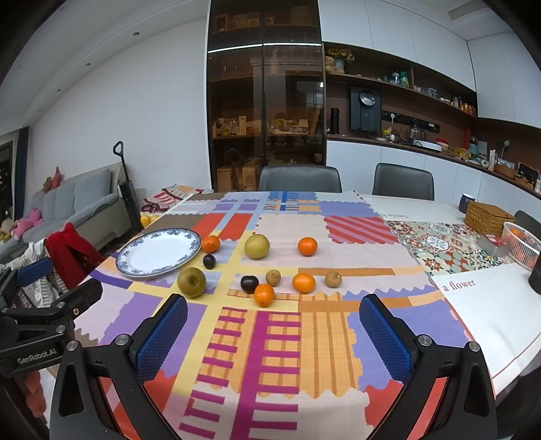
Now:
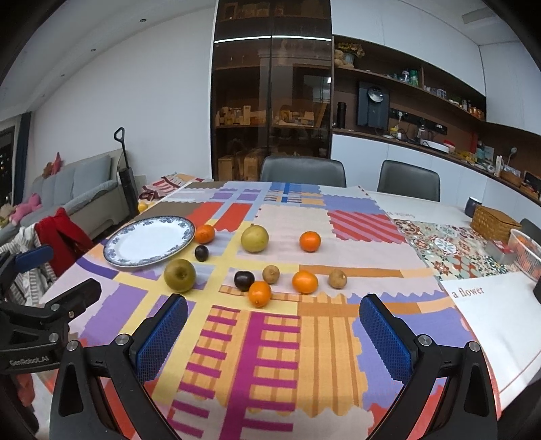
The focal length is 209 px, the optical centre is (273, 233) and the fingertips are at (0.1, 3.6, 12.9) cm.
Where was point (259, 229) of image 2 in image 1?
[261, 238]
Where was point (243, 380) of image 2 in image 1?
[253, 369]
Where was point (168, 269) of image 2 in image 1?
[181, 277]
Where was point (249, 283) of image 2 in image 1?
[254, 286]
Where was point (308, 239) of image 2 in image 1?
[305, 244]
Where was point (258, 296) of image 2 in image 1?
[263, 297]
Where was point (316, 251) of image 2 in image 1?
[314, 255]
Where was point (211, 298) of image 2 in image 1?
[220, 301]
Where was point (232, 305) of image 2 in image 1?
[240, 306]
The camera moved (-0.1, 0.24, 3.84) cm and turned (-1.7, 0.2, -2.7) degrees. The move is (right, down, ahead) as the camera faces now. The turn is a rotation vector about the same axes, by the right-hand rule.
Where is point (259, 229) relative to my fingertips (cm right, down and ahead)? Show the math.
Same point in image 1: (261, 238)
Lens distortion: small
Corrected for the turn = (261, 238) rotated by (1.7, -0.2, 2.7) degrees = (260, 231)
Parallax in y = 231 − 229 = 2 px, too small to triangulate
Estimated depth ≈ 36.4 cm
Right of the camera = (x − centre x) × depth / focal length = (259 − 273) × 36.4 / 209 = -2.4 cm
Down from the camera = (y − centre y) × depth / focal length = (229 − 233) × 36.4 / 209 = -0.7 cm
From the fingertips = (right, down, depth) − fingertips = (-2.4, -0.7, 36.4) − (0.1, 3.6, 12.9) = (-2.5, -4.3, 23.5) cm
Is that point where the fingertips would close? no
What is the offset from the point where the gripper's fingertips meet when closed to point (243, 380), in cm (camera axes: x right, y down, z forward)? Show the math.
Same point in image 1: (253, 369)
Lens distortion: too large to triangulate
Estimated depth ≈ 17.1 cm
Right of the camera ≈ -3.0 cm
Down from the camera ≈ 14.8 cm
From the fingertips = (right, down, depth) − fingertips = (-3.0, 14.8, 17.1) − (0.1, 3.6, 12.9) = (-3.1, 11.2, 4.2) cm
Is that point where the fingertips would close? no
